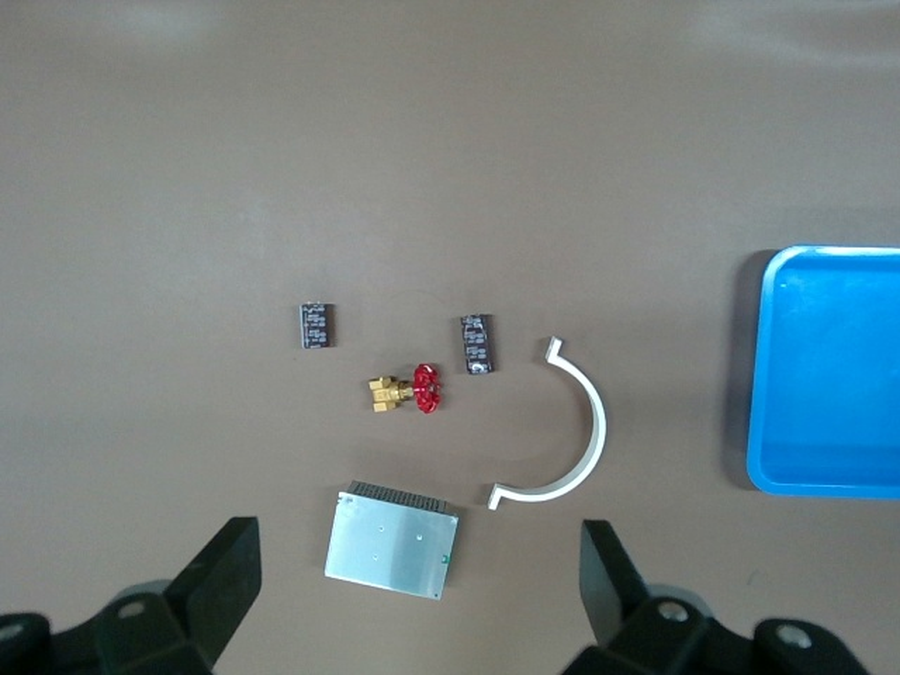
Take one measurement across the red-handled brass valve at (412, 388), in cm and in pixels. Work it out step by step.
Physical span ≈ 7.4 cm
Opposite edges: (370, 388), (439, 388)
Span in the image = 439 - 370 = 69 px
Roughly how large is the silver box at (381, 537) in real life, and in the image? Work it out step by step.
Physical span ≈ 12.8 cm
Opposite edges: (333, 527), (450, 552)
Span in the image = √((450 - 333)² + (552 - 527)²) = 120 px
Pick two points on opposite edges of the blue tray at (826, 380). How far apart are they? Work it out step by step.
Physical span ≈ 26.1 cm
Opposite edges: (823, 246), (823, 495)
Span in the image = 495 - 246 = 249 px
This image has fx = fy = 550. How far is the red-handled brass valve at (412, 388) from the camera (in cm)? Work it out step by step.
Distance from the camera = focal length · physical span / span in the image = 550 · 7.4 / 69 = 59.0 cm
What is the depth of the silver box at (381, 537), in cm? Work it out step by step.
Distance from the camera = focal length · physical span / span in the image = 550 · 12.8 / 120 = 58.7 cm
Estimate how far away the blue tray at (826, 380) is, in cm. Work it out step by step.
Distance from the camera = focal length · physical span / span in the image = 550 · 26.1 / 249 = 57.7 cm
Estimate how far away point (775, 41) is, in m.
0.56
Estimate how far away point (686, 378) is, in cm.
59.3
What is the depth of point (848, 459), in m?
0.60
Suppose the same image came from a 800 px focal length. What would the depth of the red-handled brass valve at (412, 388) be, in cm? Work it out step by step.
Distance from the camera = focal length · physical span / span in the image = 800 · 7.4 / 69 = 85.8 cm
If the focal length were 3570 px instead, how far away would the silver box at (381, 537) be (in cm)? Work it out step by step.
Distance from the camera = focal length · physical span / span in the image = 3570 · 12.8 / 120 = 380.8 cm
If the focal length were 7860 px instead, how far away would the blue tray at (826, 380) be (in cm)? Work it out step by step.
Distance from the camera = focal length · physical span / span in the image = 7860 · 26.1 / 249 = 823.9 cm
